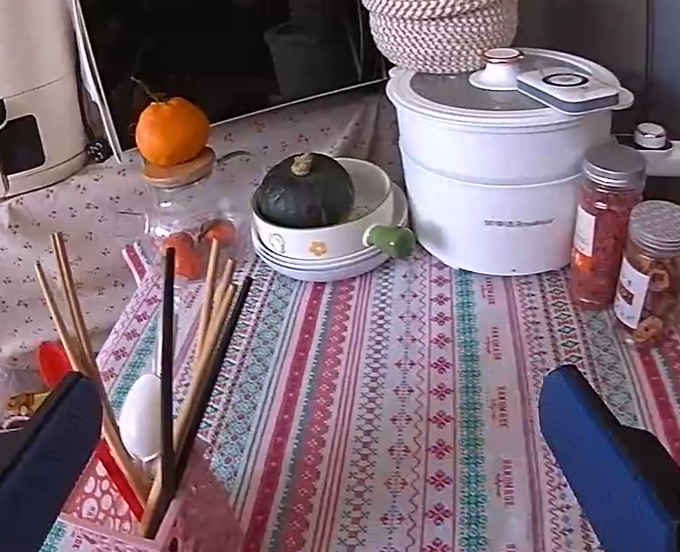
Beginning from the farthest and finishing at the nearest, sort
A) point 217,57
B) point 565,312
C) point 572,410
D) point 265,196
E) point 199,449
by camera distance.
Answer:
point 217,57, point 265,196, point 565,312, point 199,449, point 572,410

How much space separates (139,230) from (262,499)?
0.48 metres

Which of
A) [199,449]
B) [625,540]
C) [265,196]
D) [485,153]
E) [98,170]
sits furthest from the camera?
[98,170]

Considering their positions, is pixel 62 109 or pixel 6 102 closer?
pixel 6 102

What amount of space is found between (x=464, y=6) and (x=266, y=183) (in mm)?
271

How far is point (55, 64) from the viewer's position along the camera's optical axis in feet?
2.06

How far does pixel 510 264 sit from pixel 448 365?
124mm

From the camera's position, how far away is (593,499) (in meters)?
0.09

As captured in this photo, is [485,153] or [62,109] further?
[62,109]

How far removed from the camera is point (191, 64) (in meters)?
0.62

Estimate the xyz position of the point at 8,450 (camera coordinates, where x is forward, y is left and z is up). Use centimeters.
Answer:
(8.0, 5.8, -3.2)

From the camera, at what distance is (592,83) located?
406 millimetres

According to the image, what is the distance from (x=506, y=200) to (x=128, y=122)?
45.8cm

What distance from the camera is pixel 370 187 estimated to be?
1.908 ft

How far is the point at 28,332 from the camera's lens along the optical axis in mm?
713

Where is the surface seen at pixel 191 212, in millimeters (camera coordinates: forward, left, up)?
(587, 166, 69)

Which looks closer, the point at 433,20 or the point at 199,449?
the point at 199,449

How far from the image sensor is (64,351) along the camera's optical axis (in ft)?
0.97

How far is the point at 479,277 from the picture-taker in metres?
0.55

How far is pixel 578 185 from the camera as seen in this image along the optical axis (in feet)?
1.50

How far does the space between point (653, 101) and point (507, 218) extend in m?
0.31

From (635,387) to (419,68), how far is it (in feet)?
1.23

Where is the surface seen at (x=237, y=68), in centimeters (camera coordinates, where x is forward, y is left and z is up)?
(64.8, 13.1, 26.3)
